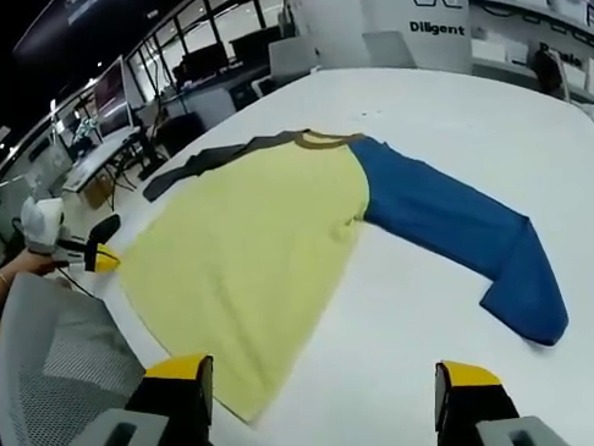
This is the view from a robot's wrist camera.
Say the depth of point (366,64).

2.061 m

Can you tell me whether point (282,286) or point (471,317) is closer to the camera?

Point (471,317)

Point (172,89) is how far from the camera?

2.979 m

